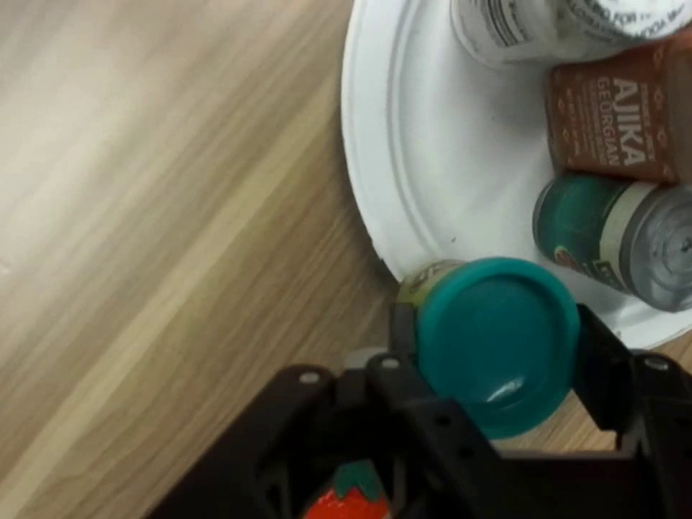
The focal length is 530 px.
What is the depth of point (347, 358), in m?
0.226
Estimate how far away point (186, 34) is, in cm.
18.3
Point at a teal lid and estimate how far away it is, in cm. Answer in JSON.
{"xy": [498, 319], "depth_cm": 15.7}
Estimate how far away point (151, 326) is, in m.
0.204
